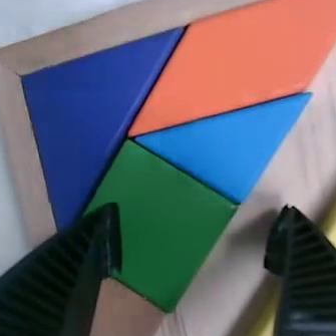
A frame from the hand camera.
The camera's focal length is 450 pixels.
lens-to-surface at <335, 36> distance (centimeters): 14.1
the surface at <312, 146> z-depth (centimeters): 15.2
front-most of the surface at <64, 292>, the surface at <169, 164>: surface at <64, 292>
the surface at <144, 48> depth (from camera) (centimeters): 14.8
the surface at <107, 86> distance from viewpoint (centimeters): 15.0
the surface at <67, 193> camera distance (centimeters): 15.4
